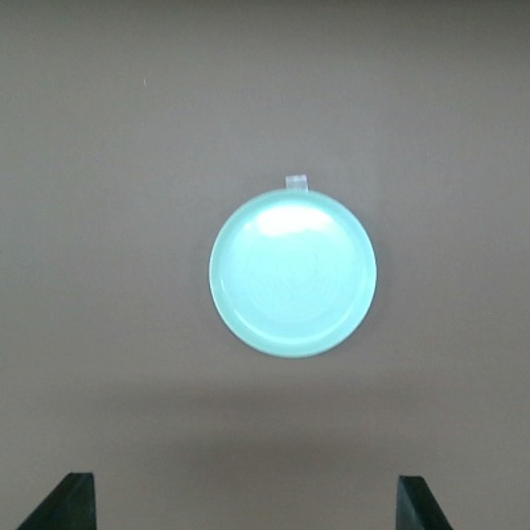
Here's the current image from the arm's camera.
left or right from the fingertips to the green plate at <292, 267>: right
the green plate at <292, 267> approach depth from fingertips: 42cm
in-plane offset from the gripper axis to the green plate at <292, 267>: 2cm to the right, 6cm up
